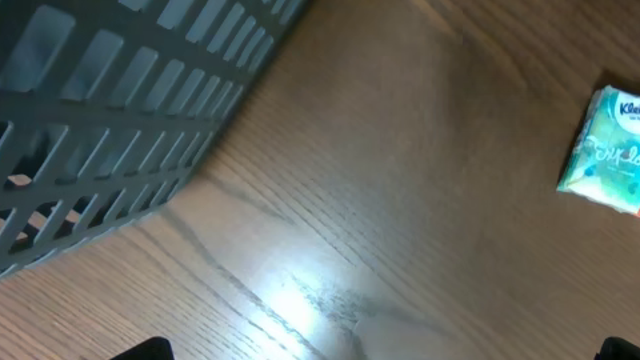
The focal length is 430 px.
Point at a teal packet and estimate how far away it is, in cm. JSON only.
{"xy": [631, 124], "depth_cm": 28.1}
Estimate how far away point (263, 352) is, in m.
0.346
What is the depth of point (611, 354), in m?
0.089
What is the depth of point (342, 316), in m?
0.339
